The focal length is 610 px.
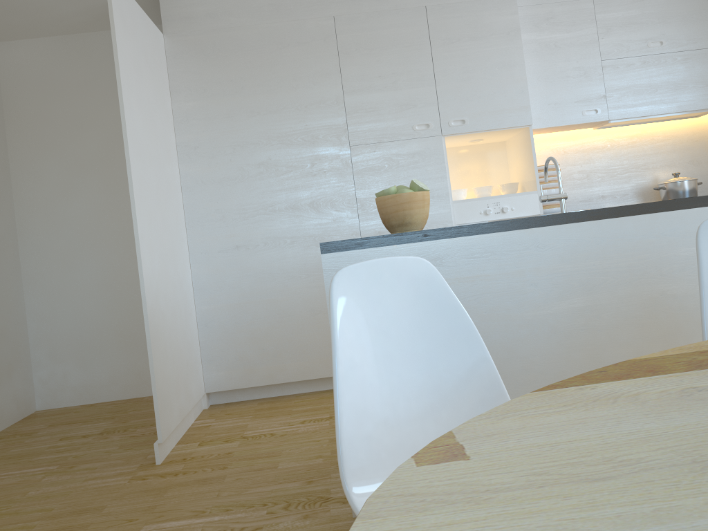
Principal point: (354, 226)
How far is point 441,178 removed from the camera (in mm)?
3955

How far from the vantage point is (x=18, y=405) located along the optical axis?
4.19m

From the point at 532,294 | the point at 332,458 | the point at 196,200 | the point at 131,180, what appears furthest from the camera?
the point at 196,200

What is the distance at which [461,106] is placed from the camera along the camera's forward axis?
3.97m

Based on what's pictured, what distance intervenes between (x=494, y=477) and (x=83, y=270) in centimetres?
446

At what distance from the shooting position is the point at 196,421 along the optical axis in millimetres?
3603

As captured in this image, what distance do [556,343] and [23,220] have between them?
3912mm

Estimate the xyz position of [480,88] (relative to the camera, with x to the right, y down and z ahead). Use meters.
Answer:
(0.82, -0.90, 3.98)

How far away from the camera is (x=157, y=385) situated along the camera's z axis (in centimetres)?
295

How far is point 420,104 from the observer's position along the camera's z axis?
13.0 feet

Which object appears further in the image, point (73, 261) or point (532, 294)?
point (73, 261)

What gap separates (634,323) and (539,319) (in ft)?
1.10

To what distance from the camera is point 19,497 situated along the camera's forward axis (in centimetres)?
269

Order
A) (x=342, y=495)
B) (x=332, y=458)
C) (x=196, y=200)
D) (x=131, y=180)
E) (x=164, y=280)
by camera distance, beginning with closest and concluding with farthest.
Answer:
(x=342, y=495) → (x=332, y=458) → (x=131, y=180) → (x=164, y=280) → (x=196, y=200)

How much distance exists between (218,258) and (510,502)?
140 inches

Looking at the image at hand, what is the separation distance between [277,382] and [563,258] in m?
2.30

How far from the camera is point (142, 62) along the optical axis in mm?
3352

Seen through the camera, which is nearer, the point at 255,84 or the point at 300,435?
the point at 300,435

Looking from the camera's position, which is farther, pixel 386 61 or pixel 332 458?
pixel 386 61

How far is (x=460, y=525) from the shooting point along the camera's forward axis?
45cm

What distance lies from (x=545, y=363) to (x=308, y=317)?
202 centimetres

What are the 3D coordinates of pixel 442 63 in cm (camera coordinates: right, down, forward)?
(57, -106, 397)

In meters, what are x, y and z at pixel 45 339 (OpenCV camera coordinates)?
(-2.24, 0.82, 4.44)
